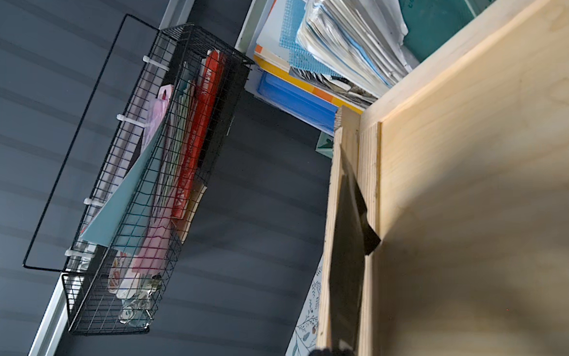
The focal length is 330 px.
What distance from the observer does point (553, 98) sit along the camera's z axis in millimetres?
107

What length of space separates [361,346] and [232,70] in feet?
1.197

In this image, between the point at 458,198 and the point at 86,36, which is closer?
the point at 458,198

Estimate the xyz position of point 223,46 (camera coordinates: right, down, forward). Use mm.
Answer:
(-71, -151, 422)

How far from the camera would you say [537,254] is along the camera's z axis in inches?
3.80

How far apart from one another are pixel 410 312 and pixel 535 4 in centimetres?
13.6

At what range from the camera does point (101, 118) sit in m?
0.531

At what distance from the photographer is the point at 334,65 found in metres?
0.270

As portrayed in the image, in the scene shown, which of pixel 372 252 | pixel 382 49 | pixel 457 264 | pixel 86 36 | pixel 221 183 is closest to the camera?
pixel 457 264

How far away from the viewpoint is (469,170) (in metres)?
0.132

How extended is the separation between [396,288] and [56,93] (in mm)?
540

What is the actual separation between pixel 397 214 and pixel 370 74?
0.143 metres

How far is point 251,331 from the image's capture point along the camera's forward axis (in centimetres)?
65.7

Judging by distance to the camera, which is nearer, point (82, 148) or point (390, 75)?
point (390, 75)

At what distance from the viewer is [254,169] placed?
616mm

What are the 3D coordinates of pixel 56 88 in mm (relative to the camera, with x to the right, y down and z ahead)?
(-310, -116, 513)

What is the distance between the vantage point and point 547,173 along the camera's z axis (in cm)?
10.1
